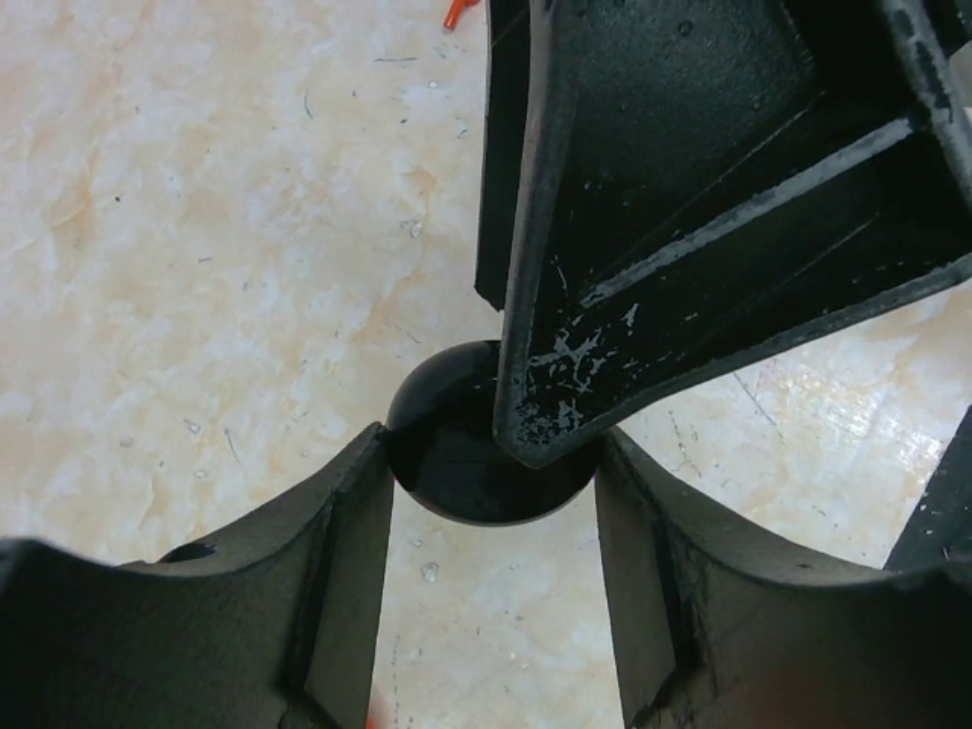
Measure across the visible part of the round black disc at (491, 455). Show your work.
Physical size ≈ 4.5 cm
Edges: (410, 375), (550, 514)
Apparent size = √((550 − 410)² + (514 − 375)²) = 197 px
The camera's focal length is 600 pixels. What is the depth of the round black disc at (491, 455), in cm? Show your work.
Depth = focal length × physical size ÷ apparent size = 600 × 4.5 ÷ 197 = 13.7 cm
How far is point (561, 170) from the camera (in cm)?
7.8
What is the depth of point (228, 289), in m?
0.318
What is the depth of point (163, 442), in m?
0.308
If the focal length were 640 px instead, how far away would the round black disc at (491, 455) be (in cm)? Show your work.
Depth = focal length × physical size ÷ apparent size = 640 × 4.5 ÷ 197 = 14.6 cm
